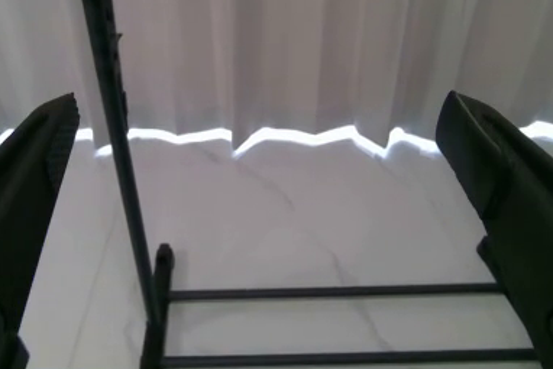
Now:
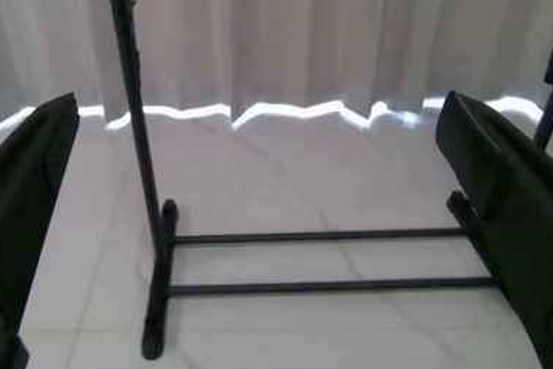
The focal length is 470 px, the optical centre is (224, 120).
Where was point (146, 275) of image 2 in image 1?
[137, 342]
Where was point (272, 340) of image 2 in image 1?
out of view
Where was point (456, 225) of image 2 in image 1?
[491, 278]
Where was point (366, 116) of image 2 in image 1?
[384, 144]
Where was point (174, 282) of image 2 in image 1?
[169, 352]
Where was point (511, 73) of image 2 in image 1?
[544, 95]
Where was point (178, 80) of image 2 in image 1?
[175, 101]
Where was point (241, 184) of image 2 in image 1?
[244, 224]
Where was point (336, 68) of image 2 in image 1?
[350, 90]
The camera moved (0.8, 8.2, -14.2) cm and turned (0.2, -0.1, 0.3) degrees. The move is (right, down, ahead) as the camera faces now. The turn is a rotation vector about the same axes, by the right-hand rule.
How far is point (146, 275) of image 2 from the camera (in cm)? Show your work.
Same point in image 1: (137, 342)
Lens distortion: small
Without the rotation = (137, 342) rotated by (-0.2, 0.1, -0.3) degrees = (139, 344)
Shift in y = 344 - 275 = 69 px
Pixels from centre = 344 - 120 = 224 px
Depth = (focal length · move down - pixels from centre · move ahead) / shift = (470 · 8.2 - 224 · (-14.2)) / 69 = (3854 - (-3180.8)) / 69 = 7034.8 / 69 = 102.0 cm
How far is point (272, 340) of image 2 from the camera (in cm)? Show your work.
Same point in image 1: out of view, so can't triangulate
Depth by eye ≈ 86.7 cm
